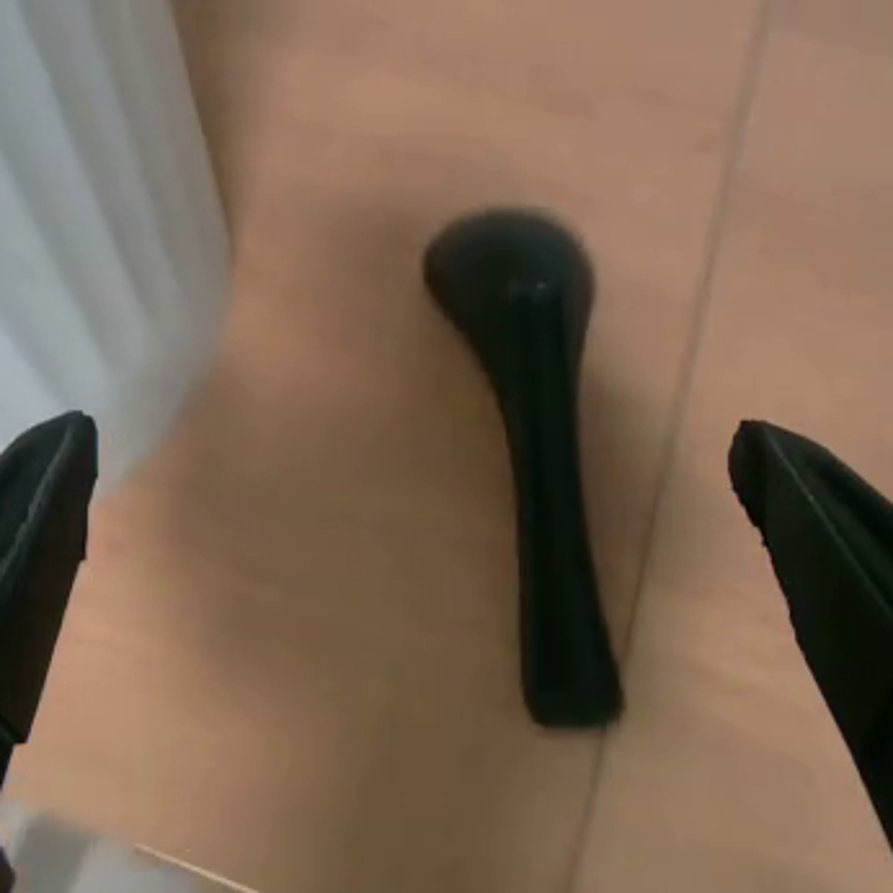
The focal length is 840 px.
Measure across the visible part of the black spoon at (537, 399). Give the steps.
Actual span ~ 15.2 cm
Edges: (492, 209), (614, 721)
Apparent span = sqrt((614 - 492)**2 + (721 - 209)**2) = 526 px
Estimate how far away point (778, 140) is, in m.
0.316
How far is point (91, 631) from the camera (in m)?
0.219
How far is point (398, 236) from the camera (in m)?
0.272
